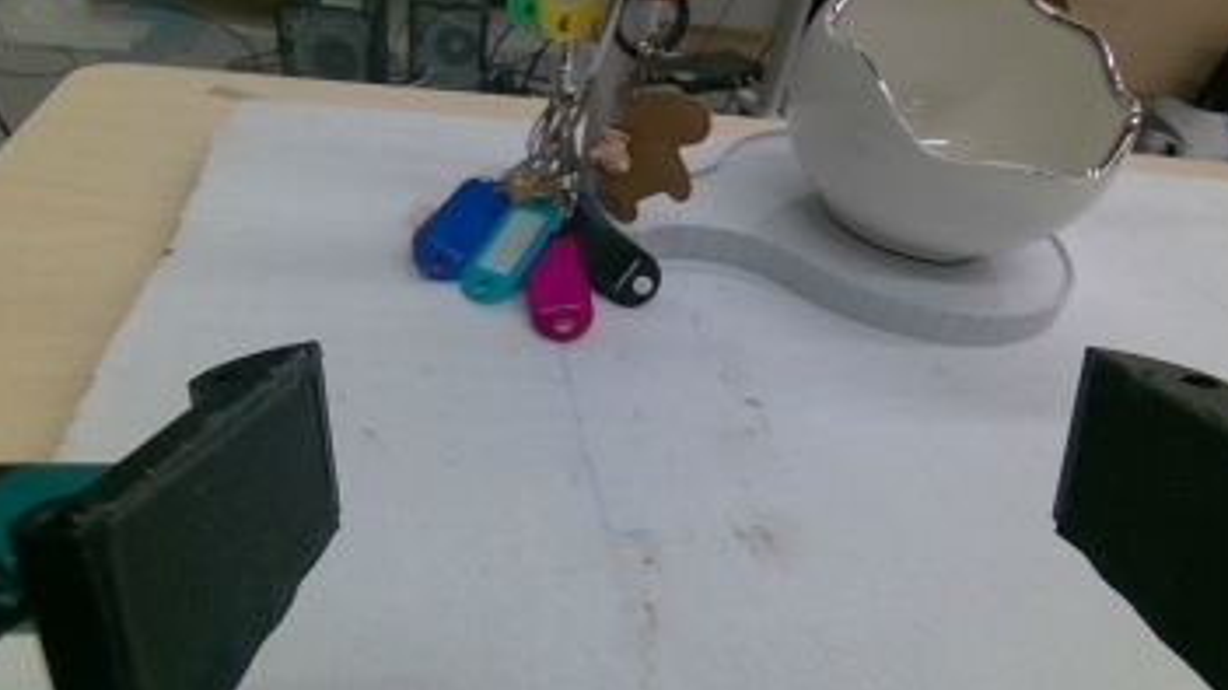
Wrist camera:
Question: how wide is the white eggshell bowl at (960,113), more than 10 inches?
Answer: no

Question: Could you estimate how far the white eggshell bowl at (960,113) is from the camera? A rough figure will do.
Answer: around 14 inches

